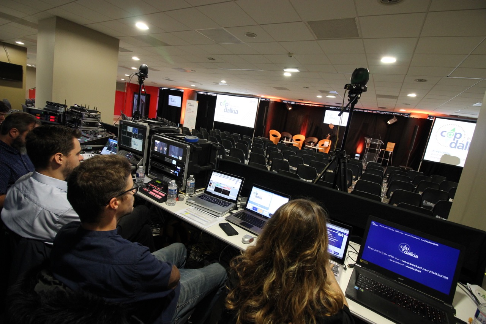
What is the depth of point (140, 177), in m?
2.67
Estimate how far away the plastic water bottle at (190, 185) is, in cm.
247.7
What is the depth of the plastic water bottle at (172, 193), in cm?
224.8
